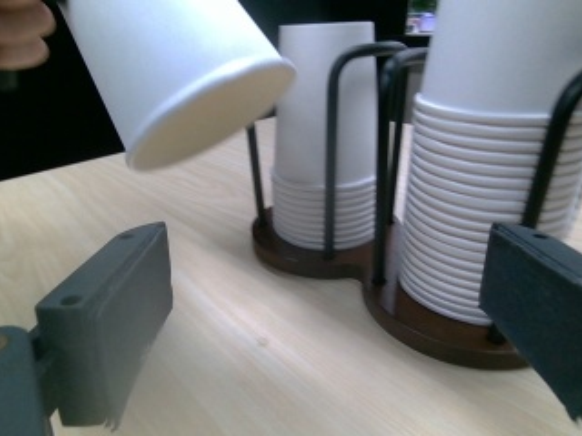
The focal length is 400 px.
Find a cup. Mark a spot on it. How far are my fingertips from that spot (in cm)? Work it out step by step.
Where the fingertips would meet: pixel (321, 240), depth: about 11.2 cm
Cup: pixel (190, 71), depth: about 12.6 cm
Ahead = object depth - fingertip depth = 12.6 - 11.2 = 1.4 cm
Right of the fingertips: about -4.1 cm
Down from the fingertips: about -5.3 cm
Distance = sqrt(ahead^2 + right^2 + down^2) = sqrt(1.4^2 + (-4.1)^2 + (-5.3)^2) = 6.8 cm
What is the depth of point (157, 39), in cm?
12.8
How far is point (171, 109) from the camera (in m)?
0.126
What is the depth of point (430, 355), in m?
0.183
